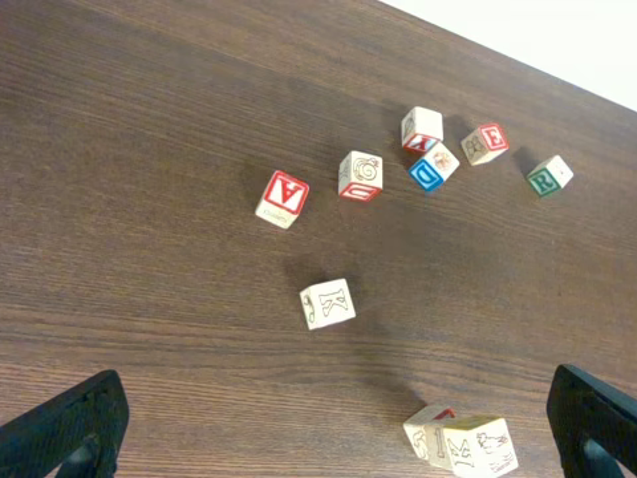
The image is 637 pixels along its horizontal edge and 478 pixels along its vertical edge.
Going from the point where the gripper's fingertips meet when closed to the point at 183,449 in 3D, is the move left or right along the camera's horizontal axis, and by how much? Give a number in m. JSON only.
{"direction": "left", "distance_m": 0.092}

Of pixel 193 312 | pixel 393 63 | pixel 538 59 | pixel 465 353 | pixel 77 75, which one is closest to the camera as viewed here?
pixel 193 312

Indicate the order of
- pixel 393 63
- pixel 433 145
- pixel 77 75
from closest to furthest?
pixel 77 75
pixel 433 145
pixel 393 63

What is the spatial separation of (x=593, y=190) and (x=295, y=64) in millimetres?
395

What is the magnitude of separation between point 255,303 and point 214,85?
0.195m

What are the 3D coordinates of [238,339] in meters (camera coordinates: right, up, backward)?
(-0.058, -0.074, -0.320)

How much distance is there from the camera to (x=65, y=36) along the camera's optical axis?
0.351 meters

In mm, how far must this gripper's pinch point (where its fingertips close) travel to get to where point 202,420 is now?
233

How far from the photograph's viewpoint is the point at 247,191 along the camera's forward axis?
360 mm

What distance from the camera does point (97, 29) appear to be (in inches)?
14.25

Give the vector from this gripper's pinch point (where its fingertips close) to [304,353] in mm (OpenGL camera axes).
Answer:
(-14, -54, -237)

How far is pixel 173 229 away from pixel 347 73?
0.787 feet

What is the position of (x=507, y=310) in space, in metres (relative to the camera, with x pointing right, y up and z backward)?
(0.186, -0.070, -0.412)

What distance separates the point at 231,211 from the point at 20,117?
16.2cm

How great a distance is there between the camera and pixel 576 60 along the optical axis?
54.5cm

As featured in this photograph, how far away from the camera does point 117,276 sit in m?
0.306

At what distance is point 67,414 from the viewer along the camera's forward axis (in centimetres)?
7.7

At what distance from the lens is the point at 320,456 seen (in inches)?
12.26

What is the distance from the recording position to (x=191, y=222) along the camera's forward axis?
13.25 inches

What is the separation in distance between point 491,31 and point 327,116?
0.270 meters

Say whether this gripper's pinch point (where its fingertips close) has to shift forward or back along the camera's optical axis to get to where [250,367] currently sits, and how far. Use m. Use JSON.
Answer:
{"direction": "forward", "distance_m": 0.221}

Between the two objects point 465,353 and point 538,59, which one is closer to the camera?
point 465,353

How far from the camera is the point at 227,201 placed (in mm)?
352

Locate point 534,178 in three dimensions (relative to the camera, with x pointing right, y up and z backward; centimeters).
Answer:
(24.5, 6.8, -47.5)

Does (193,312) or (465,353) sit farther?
(465,353)

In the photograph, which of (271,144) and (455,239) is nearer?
(271,144)

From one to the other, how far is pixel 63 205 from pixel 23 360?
0.105m
